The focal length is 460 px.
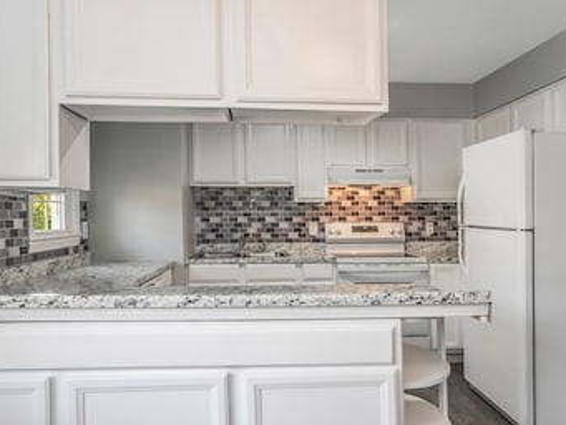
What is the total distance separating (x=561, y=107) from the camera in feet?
10.0

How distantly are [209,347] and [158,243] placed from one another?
2.15 meters

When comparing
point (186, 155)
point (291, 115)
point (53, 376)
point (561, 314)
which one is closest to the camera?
point (53, 376)

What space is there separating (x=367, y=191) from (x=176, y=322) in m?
3.19

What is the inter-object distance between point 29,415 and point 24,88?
1.14 m

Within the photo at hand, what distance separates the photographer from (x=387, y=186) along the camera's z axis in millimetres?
4414

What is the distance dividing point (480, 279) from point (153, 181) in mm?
2494

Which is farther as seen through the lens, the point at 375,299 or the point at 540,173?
the point at 540,173

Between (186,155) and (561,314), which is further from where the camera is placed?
(186,155)

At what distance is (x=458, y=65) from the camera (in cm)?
378

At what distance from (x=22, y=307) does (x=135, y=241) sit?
6.59 feet

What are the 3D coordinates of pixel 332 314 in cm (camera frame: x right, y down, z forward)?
(18, 36, 164)

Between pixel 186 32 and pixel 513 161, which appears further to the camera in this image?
pixel 513 161

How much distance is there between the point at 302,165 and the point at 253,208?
25.3 inches

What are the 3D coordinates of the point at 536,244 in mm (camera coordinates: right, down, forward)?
(1415, 180, 2589)

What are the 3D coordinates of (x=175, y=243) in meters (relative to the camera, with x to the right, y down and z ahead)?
(-0.85, 0.24, 3.66)

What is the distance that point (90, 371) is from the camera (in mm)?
1596

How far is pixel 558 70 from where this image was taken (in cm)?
309

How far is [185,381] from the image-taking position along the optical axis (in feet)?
5.27

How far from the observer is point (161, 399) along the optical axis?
1.61m

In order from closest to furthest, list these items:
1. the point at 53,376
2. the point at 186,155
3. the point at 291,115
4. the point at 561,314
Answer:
the point at 53,376 → the point at 291,115 → the point at 561,314 → the point at 186,155

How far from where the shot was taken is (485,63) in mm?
3736

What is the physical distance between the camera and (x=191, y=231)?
4.18m
